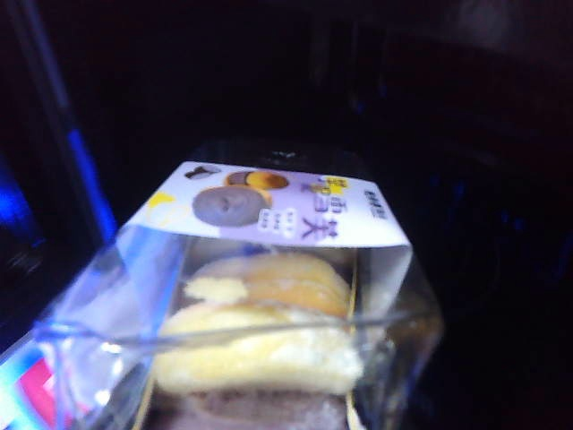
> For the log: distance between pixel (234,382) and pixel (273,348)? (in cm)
distance from pixel (234,382) to pixel (273,348) is roughly 0.9 centimeters
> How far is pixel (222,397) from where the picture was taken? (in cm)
Looking through the camera, pixel (222,397) is about 7.3 centimeters away.
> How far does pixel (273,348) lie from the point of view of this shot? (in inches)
The estimated depth of pixel (273,348) from the camera is 2.8 inches.
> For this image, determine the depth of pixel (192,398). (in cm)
Measured from the camera, pixel (192,398) is 7.3 centimeters away.
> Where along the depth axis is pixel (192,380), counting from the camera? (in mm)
Seen from the camera, pixel (192,380) lies at a depth of 74 millimeters.
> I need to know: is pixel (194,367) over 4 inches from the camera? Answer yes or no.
no
